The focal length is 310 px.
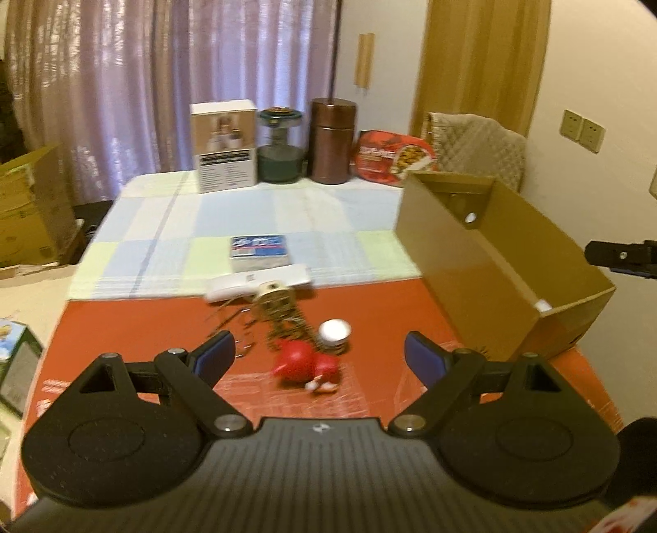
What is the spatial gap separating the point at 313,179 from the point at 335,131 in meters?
0.13

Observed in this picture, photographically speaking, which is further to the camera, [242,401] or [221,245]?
[221,245]

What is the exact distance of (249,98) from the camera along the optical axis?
4.311ft

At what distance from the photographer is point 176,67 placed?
1.11 m

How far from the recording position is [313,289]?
0.44 meters

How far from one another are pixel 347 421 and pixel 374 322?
34.2cm

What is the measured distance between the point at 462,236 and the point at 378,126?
75.2cm

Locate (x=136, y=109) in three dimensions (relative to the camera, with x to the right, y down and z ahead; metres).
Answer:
(-0.917, -0.751, 1.182)

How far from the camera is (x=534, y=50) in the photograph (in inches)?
25.39

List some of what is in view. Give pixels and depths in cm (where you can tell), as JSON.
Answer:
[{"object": "red mat", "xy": [136, 328], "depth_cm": 34.3}, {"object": "blue pack", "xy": [259, 250], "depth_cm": 41.8}, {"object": "small white-capped jar", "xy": [336, 333], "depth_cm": 33.5}, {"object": "open cardboard box", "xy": [456, 262], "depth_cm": 37.0}, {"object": "brown canister", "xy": [334, 139], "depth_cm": 64.4}, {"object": "green glass jar", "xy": [280, 145]}]

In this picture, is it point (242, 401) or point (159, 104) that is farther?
point (159, 104)

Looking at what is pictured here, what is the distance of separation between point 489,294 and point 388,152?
0.49 meters

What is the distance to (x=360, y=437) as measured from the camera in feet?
0.18

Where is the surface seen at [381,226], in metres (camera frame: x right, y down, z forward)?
(0.114, -0.066, 0.578)

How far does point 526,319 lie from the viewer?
254 mm

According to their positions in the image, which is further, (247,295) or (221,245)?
(221,245)

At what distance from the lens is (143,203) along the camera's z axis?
580 millimetres

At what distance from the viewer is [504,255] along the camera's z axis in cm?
52.8
